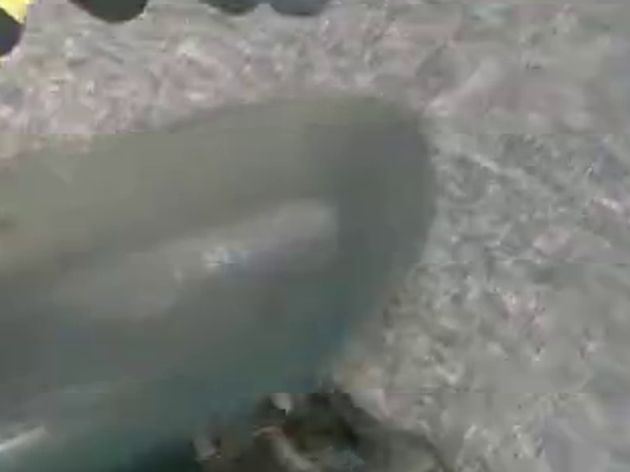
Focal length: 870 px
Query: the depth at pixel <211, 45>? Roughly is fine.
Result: 0.69 m
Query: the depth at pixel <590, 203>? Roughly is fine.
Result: 0.65 m
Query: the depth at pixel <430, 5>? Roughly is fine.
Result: 0.66 m
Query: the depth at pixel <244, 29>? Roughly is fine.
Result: 0.69 m
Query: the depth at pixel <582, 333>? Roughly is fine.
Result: 0.65 m
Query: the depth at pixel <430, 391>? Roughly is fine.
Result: 0.67 m
